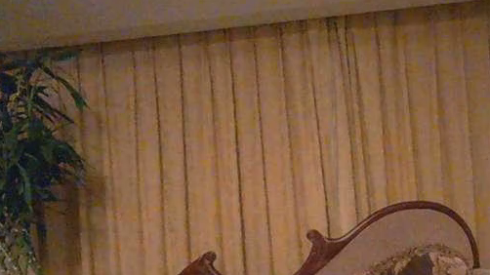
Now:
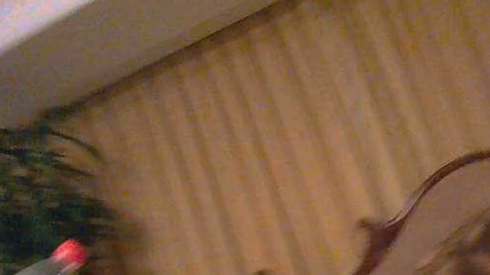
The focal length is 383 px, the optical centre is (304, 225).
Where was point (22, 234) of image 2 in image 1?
out of view
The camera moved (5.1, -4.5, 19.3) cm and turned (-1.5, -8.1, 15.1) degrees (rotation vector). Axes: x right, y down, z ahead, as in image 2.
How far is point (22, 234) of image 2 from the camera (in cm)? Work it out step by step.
In image 1: out of view, so can't triangulate
Estimated depth ≈ 172.2 cm
